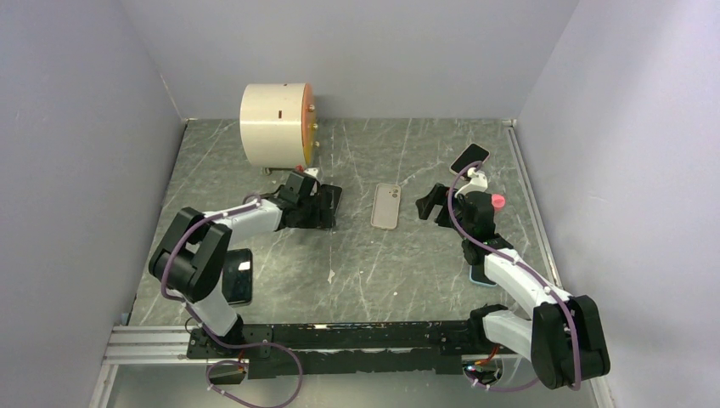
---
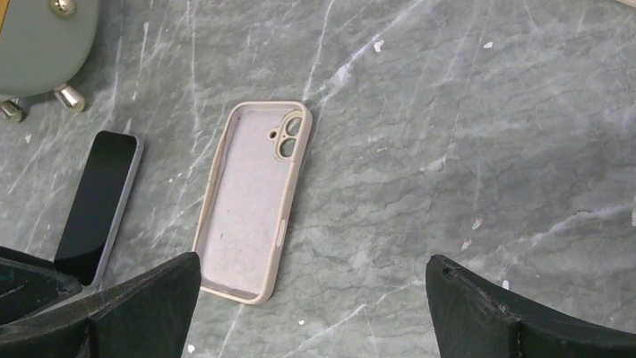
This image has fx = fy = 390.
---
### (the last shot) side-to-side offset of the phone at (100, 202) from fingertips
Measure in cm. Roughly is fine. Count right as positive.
-21

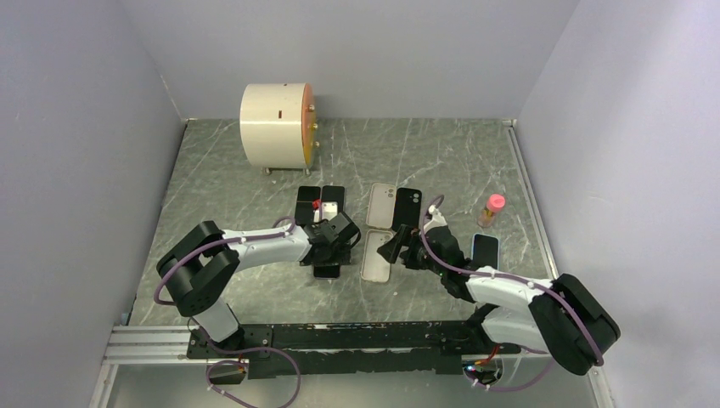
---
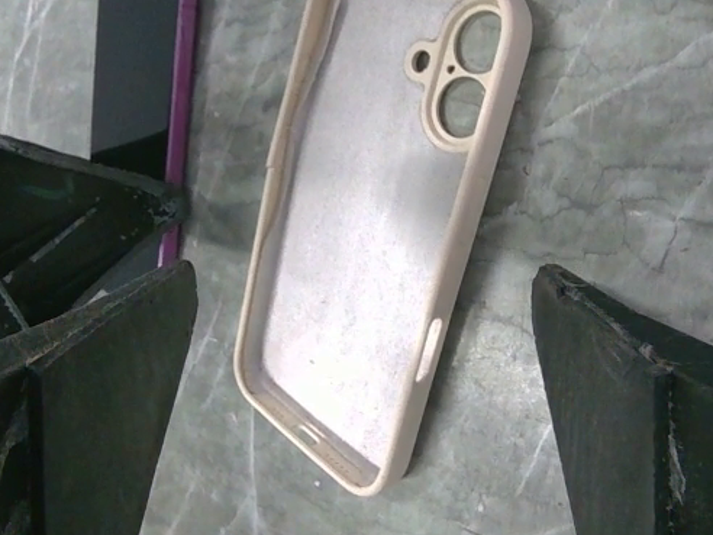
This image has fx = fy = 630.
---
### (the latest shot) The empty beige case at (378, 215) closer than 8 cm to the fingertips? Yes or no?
yes

